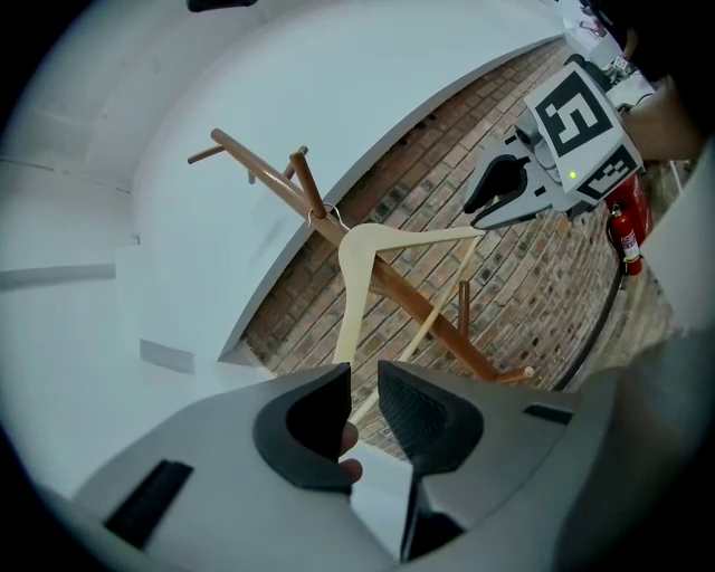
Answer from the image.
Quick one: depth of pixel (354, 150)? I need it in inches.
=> 14.7
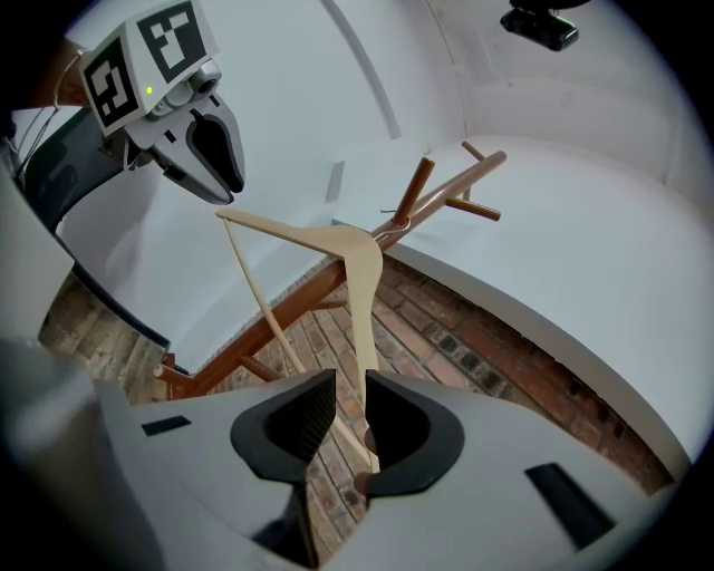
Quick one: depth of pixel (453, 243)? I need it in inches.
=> 15.1
